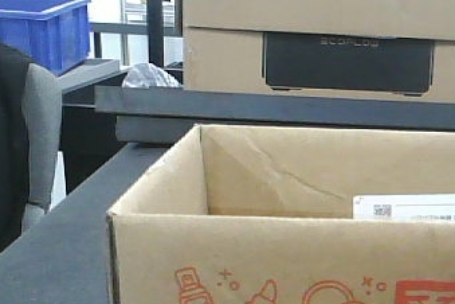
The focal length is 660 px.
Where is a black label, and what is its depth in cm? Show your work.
Location: (348, 65)
Opposite edges: (263, 59), (431, 67)
Size in the image = √((431 - 263)² + (67 - 59)²) = 168 px
True size ≈ 26.0 cm
Distance = focal length × true size / size in the image = 660 × 26.0 / 168 = 102.1 cm
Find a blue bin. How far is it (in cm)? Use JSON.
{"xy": [19, 24], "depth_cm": 153.2}
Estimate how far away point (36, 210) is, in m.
1.166
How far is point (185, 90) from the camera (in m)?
0.959
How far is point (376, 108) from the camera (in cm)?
98.0
